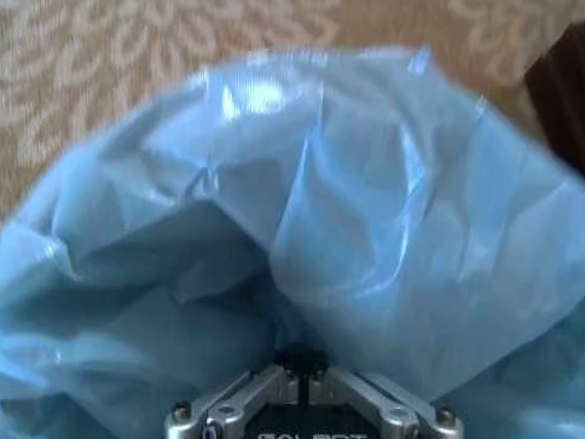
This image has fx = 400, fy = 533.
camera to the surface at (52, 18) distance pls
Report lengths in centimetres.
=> 42.1 cm.
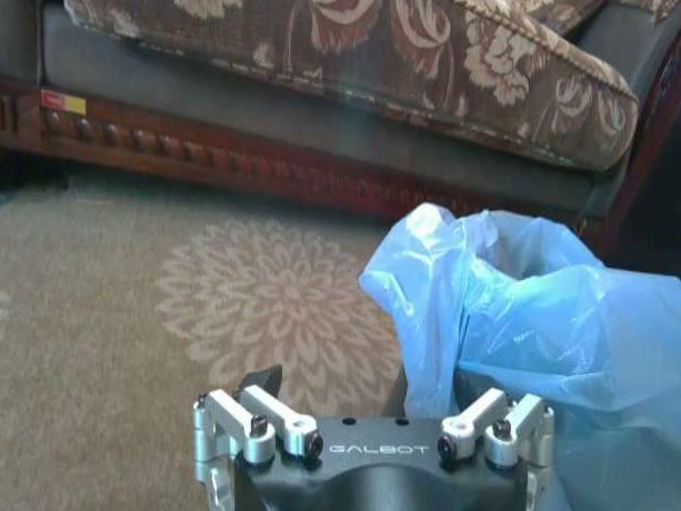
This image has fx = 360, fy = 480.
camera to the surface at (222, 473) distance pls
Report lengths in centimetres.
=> 15.3 cm.
